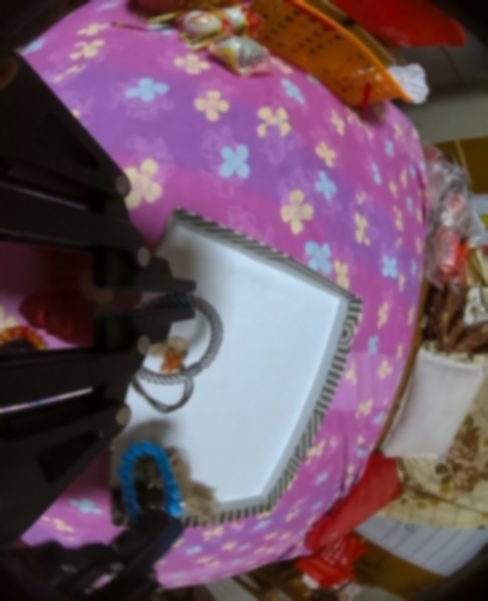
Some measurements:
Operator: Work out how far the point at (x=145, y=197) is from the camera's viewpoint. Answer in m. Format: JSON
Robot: {"answer_m": 0.163}
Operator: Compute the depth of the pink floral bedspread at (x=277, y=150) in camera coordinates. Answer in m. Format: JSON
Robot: {"answer_m": 0.209}
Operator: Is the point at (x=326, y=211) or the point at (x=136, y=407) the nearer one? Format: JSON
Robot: {"answer": "point at (x=136, y=407)"}
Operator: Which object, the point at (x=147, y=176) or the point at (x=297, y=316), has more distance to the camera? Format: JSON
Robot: {"answer": "point at (x=297, y=316)"}
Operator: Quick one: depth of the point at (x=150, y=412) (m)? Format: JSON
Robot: {"answer_m": 0.179}
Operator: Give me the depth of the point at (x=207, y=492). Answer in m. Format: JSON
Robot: {"answer_m": 0.204}
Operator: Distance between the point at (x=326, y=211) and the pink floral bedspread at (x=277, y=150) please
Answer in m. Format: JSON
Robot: {"answer_m": 0.096}
